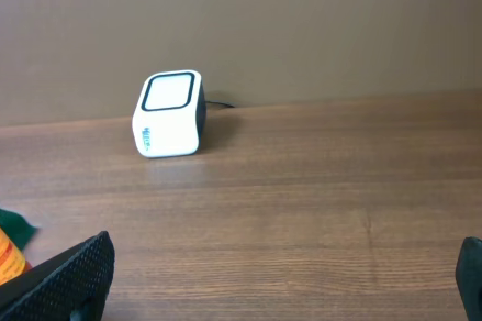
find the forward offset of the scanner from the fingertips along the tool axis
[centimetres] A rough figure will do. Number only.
38
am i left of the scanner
no
